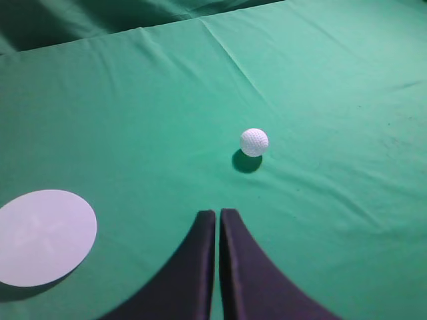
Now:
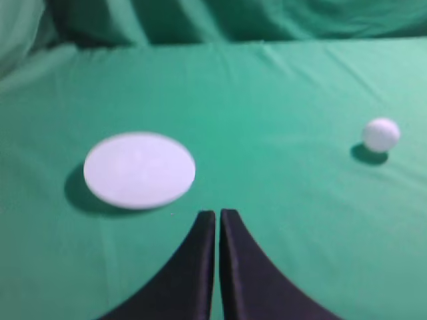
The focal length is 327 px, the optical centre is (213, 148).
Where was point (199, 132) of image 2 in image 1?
[92, 169]
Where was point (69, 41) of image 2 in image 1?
out of view
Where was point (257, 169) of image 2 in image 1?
[154, 202]
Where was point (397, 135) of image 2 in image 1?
[267, 142]
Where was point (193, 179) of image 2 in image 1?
[96, 233]
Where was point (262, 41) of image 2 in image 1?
[141, 26]
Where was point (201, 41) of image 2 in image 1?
[76, 37]
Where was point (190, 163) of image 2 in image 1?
[91, 213]
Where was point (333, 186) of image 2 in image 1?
[221, 204]
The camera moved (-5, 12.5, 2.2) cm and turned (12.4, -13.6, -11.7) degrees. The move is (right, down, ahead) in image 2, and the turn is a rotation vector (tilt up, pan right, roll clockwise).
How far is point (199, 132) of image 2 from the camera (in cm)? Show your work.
In image 1: (92, 169)
Lens distortion: small
Corrected for the turn = (92, 169) rotated by (-12.4, 13.6, 11.7) degrees = (163, 222)
Parallax in y = 222 - 132 = 90 px
Pixels from centre = 222 - 148 = 74 px
Depth = (focal length × move down - pixels from centre × move ahead) / parallax = (327 × 12.5 - 74 × 2.2) / 90 = (4087.5 - 162.8) / 90 = 3924.7 / 90 = 43.6 cm
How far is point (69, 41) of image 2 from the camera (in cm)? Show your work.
In image 1: out of view, so can't triangulate
Depth ≈ 67.1 cm
